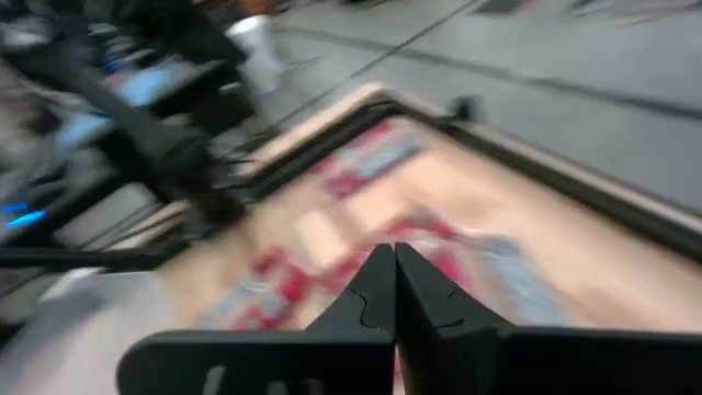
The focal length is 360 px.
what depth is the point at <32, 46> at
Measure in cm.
I'd say 50.6cm.
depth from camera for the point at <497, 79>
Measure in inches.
About 97.7in.
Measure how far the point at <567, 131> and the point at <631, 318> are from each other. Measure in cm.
Straight line: 189.5cm.
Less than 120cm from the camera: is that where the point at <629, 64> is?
No
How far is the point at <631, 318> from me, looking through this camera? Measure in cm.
I'd say 29.0cm.
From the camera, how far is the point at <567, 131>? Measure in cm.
Depth: 188.0cm.
